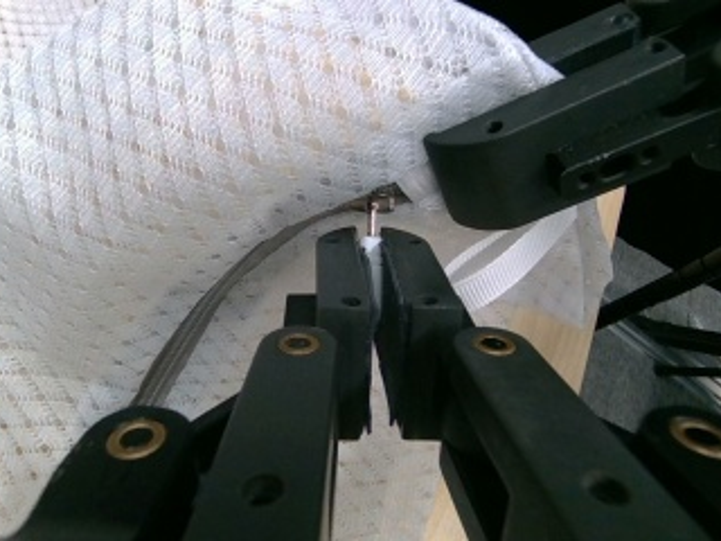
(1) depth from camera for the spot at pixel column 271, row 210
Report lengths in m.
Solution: 0.112 m
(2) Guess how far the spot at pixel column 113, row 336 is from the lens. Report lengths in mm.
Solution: 132 mm
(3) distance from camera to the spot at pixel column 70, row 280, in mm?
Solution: 119 mm
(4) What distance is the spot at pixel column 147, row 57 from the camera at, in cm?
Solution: 9.8 cm
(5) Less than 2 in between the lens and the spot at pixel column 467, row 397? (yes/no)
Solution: No
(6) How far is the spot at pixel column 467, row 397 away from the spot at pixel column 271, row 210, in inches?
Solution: 2.5 in
